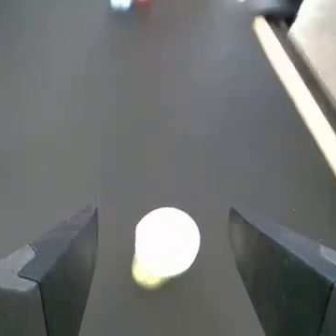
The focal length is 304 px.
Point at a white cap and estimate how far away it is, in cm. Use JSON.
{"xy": [165, 240], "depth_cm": 12.7}
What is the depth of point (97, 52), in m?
0.27
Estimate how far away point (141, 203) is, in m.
0.20
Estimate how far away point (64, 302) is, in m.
0.07
